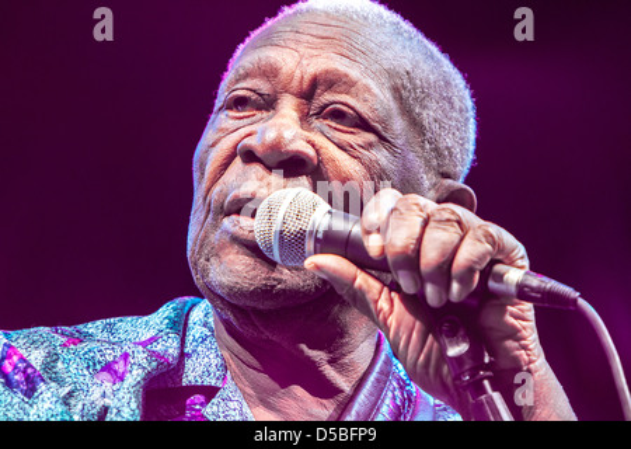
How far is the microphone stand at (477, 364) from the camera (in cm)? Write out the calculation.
Edge pixels: (448, 307), (491, 420)
Actual size parallel to the image plane ≈ 6.1 cm
Apparent size = √((491 − 448)² + (420 − 307)²) = 121 px
Focal length ≈ 2130 px
Distance from the camera = focal length × actual size ÷ apparent size = 2130 × 6.1 ÷ 121 = 107.4 cm
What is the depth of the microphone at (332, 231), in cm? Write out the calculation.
Edge pixels: (255, 239), (573, 288)
Actual size parallel to the image plane ≈ 16.4 cm
Apparent size = √((573 − 255)² + (288 − 239)²) = 322 px
Distance from the camera = focal length × actual size ÷ apparent size = 2130 × 16.4 ÷ 322 = 108.5 cm
